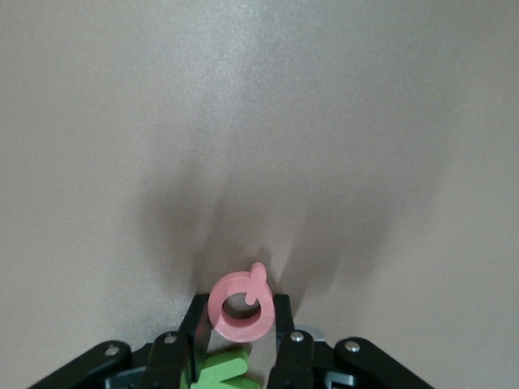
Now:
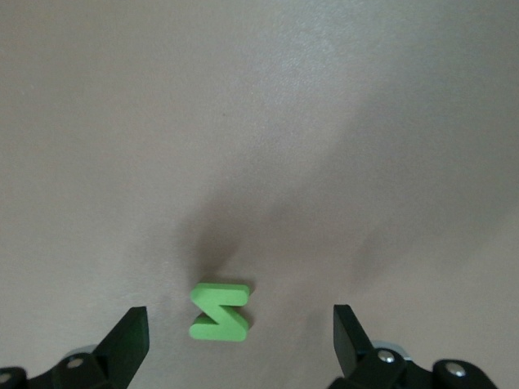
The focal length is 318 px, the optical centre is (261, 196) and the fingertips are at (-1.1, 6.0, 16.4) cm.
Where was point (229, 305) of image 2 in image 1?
[230, 378]
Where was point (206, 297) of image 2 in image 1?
[203, 379]
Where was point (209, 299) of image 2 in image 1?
[207, 380]
